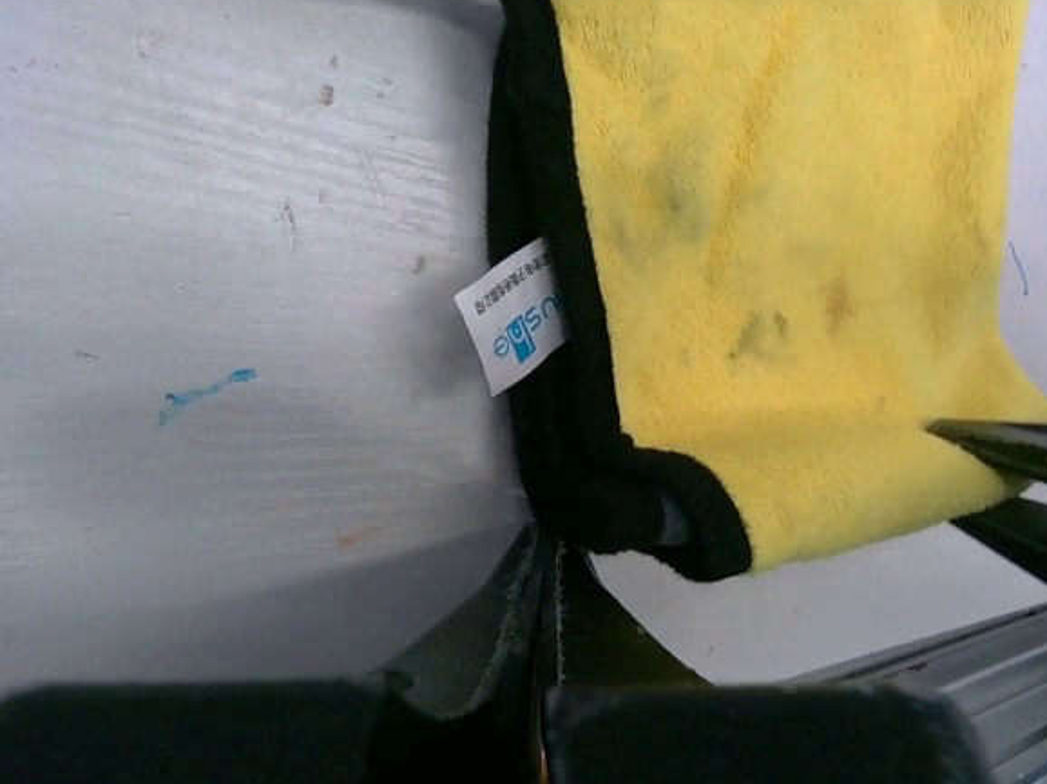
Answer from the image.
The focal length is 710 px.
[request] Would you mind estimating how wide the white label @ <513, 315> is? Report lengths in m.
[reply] That'd be about 0.018 m.
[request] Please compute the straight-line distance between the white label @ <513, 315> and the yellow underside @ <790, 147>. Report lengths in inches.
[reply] Best guess: 3.0 in.
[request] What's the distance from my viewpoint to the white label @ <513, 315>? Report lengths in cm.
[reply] The camera is 13.2 cm from the white label @ <513, 315>.
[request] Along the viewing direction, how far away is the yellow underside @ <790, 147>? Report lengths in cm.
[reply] It's about 15.8 cm away.
